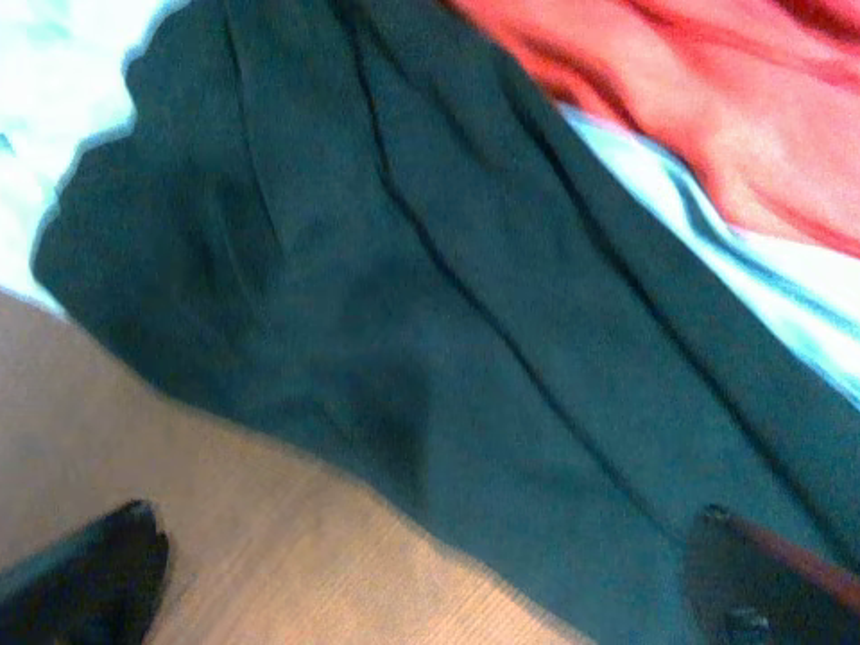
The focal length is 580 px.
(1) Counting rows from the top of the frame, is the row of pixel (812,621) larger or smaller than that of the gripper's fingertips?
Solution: larger
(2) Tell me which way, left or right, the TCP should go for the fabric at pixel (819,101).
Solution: right
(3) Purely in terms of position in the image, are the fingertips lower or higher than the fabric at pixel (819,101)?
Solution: lower
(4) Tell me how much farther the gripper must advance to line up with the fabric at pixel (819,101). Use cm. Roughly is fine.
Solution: ~12 cm
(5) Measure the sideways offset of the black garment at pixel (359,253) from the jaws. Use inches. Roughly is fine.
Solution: left 1 in
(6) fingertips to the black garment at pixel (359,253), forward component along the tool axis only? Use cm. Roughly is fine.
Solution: ~14 cm
